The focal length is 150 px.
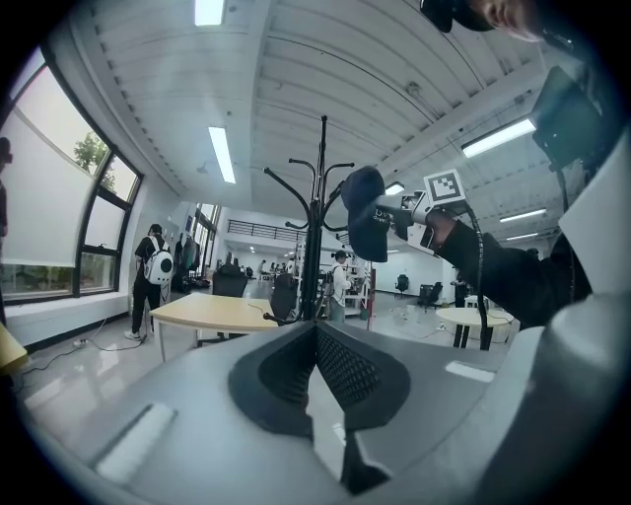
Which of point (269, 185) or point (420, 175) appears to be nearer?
point (420, 175)

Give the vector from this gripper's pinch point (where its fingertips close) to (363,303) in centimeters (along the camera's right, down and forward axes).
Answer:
(135.7, 143.6, 386.4)

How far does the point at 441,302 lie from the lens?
457.1 cm

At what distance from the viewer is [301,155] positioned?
6.599 feet

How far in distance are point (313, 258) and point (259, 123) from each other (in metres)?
1.98

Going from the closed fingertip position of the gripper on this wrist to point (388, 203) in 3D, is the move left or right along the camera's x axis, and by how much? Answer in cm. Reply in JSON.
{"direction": "right", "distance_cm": 15.9}

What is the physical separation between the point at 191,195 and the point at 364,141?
13.126ft

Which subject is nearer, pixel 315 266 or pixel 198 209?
pixel 315 266

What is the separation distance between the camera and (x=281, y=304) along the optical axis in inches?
61.14

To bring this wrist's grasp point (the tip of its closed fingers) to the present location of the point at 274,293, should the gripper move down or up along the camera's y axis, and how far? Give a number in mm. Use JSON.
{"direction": "down", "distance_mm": 472}

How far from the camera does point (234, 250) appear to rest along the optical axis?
18.038ft

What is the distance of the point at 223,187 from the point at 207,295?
2.56 m

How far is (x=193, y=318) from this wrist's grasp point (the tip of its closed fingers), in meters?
1.26

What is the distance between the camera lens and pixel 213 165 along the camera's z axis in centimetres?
217.5

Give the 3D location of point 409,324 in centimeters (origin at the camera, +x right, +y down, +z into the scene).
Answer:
(233.2, 183.4, 308.8)

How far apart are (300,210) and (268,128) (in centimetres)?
252.0

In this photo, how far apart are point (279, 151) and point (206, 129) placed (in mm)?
1096

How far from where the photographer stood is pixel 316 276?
466mm

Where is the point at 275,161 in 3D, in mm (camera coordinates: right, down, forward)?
(-641, -1456, 2159)

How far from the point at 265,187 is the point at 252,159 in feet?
2.93

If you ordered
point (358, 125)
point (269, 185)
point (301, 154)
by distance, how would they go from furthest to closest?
point (269, 185) → point (301, 154) → point (358, 125)

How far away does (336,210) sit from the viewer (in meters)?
3.50

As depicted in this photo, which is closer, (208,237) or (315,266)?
(315,266)

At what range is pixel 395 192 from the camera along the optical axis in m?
2.09

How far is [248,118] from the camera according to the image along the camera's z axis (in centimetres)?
119.2

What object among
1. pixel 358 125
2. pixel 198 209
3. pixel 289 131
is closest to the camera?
pixel 358 125

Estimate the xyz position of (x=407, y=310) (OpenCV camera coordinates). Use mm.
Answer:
(3039, 1954, 4238)
